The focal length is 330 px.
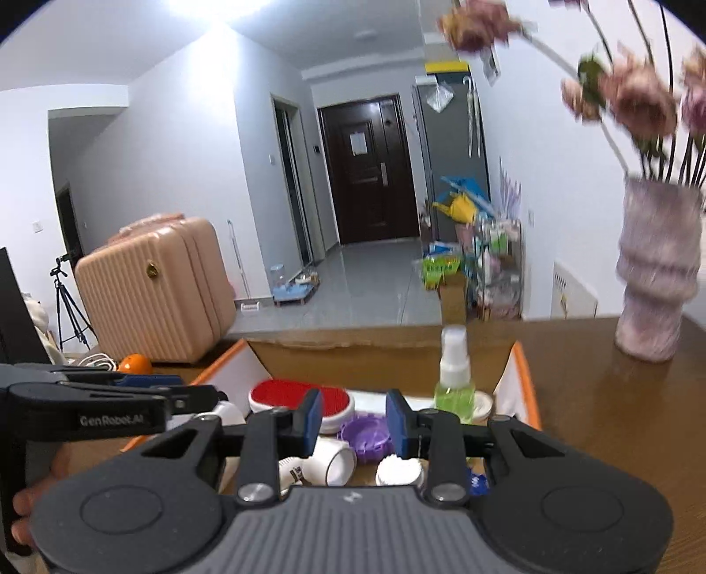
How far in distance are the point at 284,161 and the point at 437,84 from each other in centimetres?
180.4

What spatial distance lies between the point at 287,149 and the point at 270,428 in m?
3.867

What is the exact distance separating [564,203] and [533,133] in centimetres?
45.1

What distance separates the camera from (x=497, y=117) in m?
1.729

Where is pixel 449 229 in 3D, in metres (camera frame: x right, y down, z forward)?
(0.825, -0.776, 2.728)

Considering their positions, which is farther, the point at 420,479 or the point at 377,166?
the point at 377,166

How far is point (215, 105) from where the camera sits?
2181mm

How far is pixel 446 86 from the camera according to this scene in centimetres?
219.1

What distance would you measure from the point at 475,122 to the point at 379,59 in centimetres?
211.9

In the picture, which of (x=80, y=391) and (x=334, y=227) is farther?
(x=334, y=227)

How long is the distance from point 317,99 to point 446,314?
12.363 feet

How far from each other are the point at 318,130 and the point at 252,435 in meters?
4.898

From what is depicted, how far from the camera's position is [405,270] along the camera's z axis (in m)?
3.343

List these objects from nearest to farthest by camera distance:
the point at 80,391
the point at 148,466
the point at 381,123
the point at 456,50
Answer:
1. the point at 148,466
2. the point at 80,391
3. the point at 456,50
4. the point at 381,123

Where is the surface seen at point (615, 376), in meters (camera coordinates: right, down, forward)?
(0.323, 0.073, 0.308)

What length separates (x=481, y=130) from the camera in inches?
90.32

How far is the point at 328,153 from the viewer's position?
4256mm

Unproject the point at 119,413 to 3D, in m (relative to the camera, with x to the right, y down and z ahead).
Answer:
(-0.112, 0.045, 0.122)

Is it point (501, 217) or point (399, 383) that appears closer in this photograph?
point (399, 383)

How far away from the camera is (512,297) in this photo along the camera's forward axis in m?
1.857

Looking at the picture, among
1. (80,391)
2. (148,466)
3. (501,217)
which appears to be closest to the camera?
(148,466)

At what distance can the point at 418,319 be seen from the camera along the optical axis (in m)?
2.277

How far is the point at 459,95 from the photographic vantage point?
2.204 m
